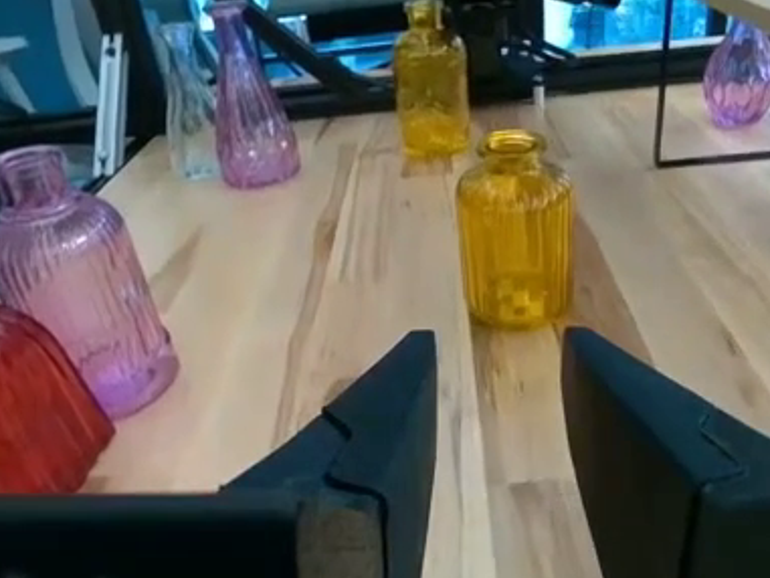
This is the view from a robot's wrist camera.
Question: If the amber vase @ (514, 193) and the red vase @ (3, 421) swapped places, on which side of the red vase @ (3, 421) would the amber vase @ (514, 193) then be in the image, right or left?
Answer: left

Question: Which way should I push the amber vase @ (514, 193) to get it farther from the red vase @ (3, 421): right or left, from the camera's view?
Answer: right

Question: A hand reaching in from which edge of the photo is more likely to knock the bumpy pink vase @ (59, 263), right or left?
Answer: left

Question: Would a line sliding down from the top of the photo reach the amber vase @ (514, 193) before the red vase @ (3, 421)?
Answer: yes

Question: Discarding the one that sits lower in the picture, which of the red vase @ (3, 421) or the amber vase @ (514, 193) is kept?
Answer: the amber vase

